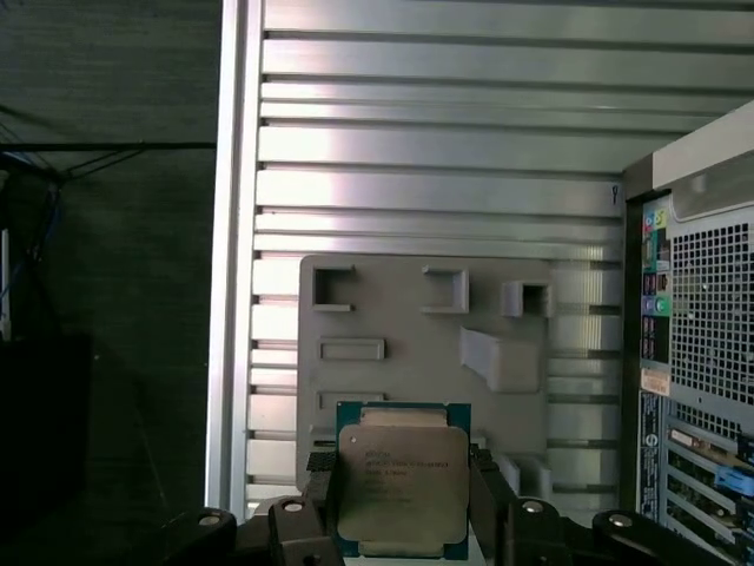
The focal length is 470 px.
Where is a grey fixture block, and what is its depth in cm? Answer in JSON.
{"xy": [507, 362], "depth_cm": 26.8}
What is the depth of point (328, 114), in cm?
42.0
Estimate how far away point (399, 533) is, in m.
0.15
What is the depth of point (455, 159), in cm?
41.9
